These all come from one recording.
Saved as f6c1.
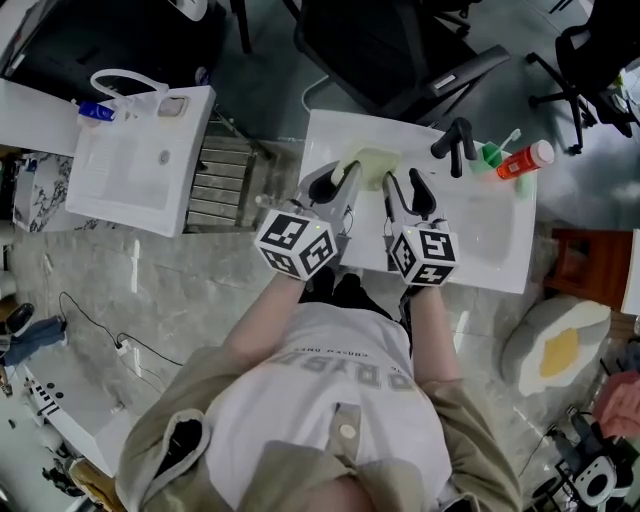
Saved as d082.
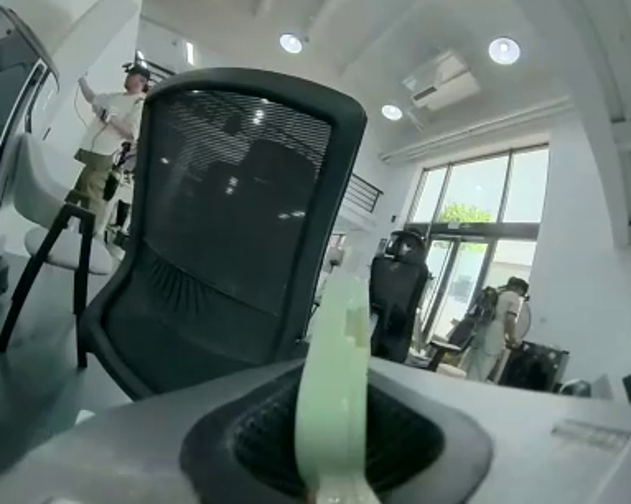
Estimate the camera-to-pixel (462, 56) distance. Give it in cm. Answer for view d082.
329 centimeters.
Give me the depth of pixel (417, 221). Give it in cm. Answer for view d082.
560 centimeters.
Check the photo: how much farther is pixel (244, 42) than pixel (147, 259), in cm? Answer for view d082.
408 centimeters.
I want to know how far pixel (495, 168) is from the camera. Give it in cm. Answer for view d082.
412 centimeters.
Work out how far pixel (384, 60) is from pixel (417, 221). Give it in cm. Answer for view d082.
382 centimeters.
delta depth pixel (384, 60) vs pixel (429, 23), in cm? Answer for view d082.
122 centimeters.
